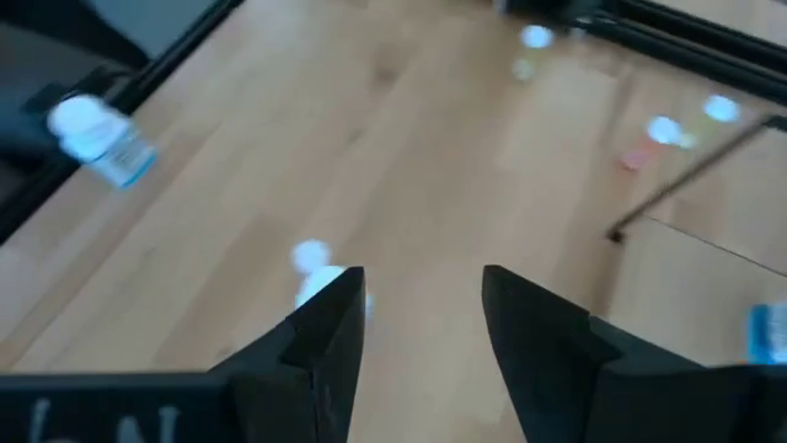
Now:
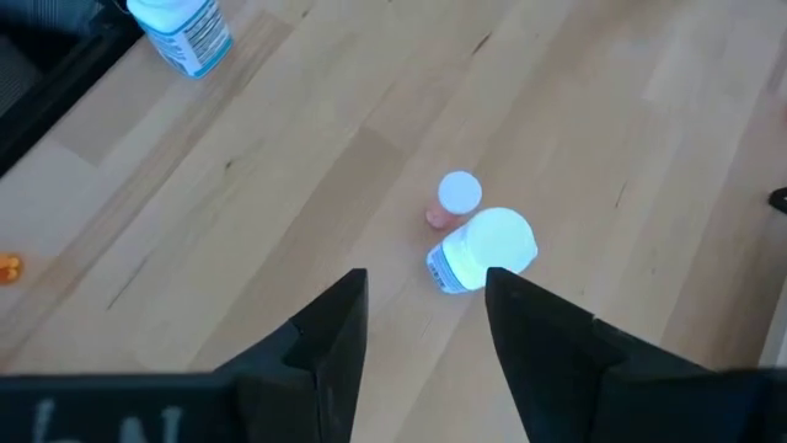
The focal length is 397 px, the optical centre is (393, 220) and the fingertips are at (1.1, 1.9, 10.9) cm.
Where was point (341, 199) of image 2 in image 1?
[237, 274]
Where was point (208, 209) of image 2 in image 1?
[128, 291]
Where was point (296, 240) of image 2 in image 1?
[199, 310]
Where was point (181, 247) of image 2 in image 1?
[105, 323]
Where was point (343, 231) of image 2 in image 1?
[238, 300]
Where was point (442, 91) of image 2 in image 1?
[322, 178]
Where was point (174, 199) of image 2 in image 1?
[101, 285]
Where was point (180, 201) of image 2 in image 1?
[106, 286]
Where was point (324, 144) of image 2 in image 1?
[224, 230]
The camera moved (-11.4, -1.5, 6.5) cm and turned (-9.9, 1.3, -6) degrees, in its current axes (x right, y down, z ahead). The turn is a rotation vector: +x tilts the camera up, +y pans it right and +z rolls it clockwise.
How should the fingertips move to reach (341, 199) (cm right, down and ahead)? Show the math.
Same point in image 1: (237, 274)
Lens distortion: small
Without the rotation = (237, 274) rotated by (9.9, -1.3, 6) degrees = (226, 188)
Parallax in x = 226 - 341 = -115 px
Pixels from centre = 226 - 393 = -167 px
Depth = (focal length * move right - pixels from centre * move ahead) / parallax = (397 * (-11.4) - (-167) * 6.5) / (-115) = (-4525.8 - (-1085.5)) / (-115) = -3440.3 / (-115) = 29.9 cm
Right of the camera = (x - centre x) * depth / focal length = (341 - 393) * 29.9 / 397 = -3.9 cm
Down from the camera = (y - centre y) * depth / focal length = (199 - 220) * 29.9 / 397 = -1.6 cm
From the fingertips = (right, down, depth) - fingertips = (-3.9, -1.6, 29.9) - (1.1, 1.9, 10.9) = (-5.0, -3.5, 19.0) cm
Would the fingertips close on that exact spot? no
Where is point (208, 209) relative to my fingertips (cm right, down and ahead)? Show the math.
Same point in image 1: (128, 291)
Lens distortion: small
Without the rotation = (128, 291) rotated by (9.9, -1.3, 6) degrees = (115, 194)
Parallax in x = 115 - 208 = -93 px
Pixels from centre = 115 - 393 = -278 px
Depth = (focal length * move right - pixels from centre * move ahead) / parallax = (397 * (-11.4) - (-278) * 6.5) / (-93) = (-4525.8 - (-1807)) / (-93) = -2718.8 / (-93) = 29.2 cm
Right of the camera = (x - centre x) * depth / focal length = (208 - 393) * 29.2 / 397 = -13.6 cm
Down from the camera = (y - centre y) * depth / focal length = (209 - 220) * 29.2 / 397 = -0.8 cm
From the fingertips = (right, down, depth) - fingertips = (-13.6, -0.8, 29.2) - (1.1, 1.9, 10.9) = (-14.7, -2.7, 18.3) cm
Would the fingertips close on that exact spot? no
